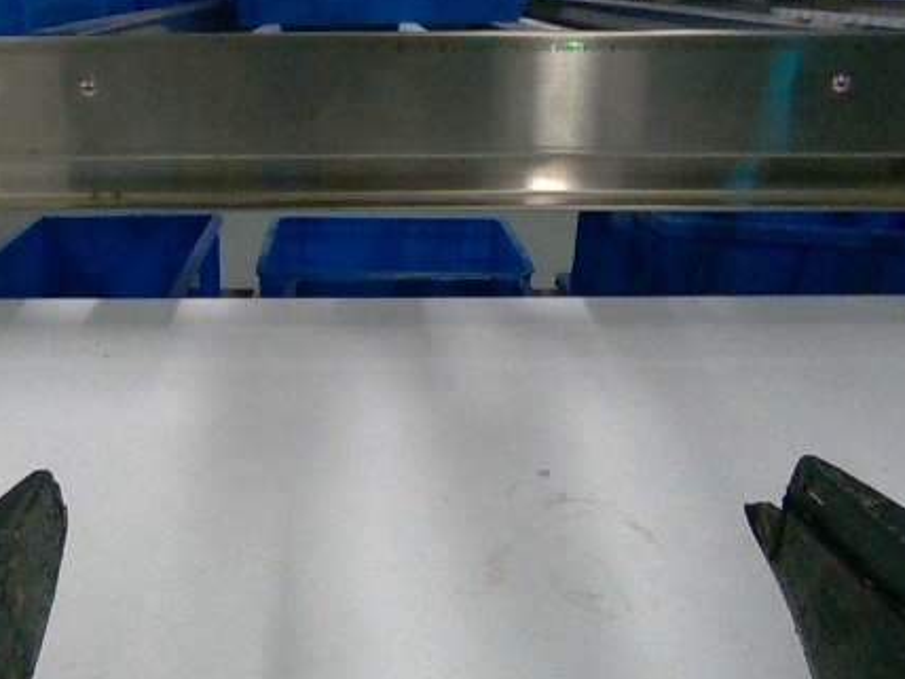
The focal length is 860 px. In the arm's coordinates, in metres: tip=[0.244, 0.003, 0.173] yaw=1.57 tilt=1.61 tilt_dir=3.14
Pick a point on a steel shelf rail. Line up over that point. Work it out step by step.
Steel shelf rail: pixel (330, 108)
Going straight down, the gripper lands: below the image
Gap right in the image: about -0.016 m
Gap up in the image: about 0.393 m
Image right, in the arm's axes = (cos(yaw), sin(yaw)) = (cos(1.57), sin(1.57)) = (0.001, 1.000)
Image up, in the arm's axes = (-sin(yaw), cos(yaw)) = (-1.000, 0.001)
Move = gap right * image right + gap up * image up = -0.016 * (0.001, 1.000) + 0.393 * (-1.000, 0.001) = (-0.393, -0.016) m
Target = tip + move = (0.244, 0.003) + (-0.393, -0.016) = (-0.149, -0.013) m
Length of the move = sqrt((-0.393)^2 + (-0.016)^2) = 0.393 m
Lined up to begin with (within 0.02 m)? 0.393 >= 0.02, so no
